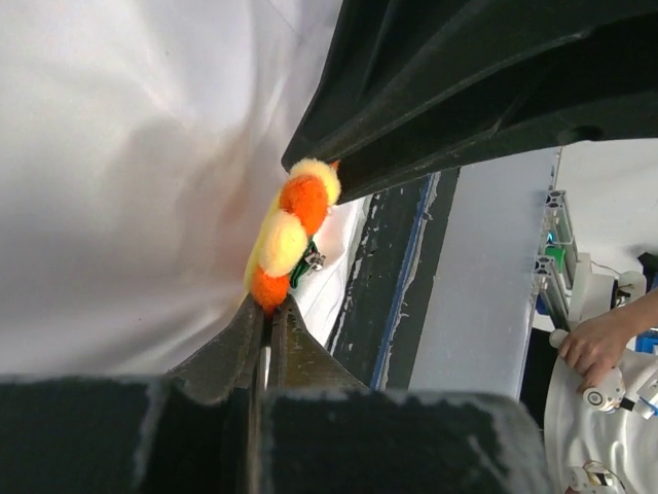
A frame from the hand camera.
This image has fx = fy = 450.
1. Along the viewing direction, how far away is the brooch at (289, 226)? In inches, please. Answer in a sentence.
The brooch at (289, 226) appears at a camera distance of 4.8 inches.
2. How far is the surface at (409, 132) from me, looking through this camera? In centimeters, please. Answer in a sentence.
Measured from the camera, the surface at (409, 132) is 13.6 centimeters away.
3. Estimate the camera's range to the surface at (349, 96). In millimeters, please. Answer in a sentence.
The distance from the camera to the surface at (349, 96) is 129 millimeters.
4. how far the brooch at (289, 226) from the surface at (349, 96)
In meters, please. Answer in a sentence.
A string stretched from the brooch at (289, 226) to the surface at (349, 96) would measure 0.042 meters.
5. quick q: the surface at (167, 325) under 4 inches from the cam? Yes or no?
No.
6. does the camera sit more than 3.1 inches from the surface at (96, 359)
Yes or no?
Yes.
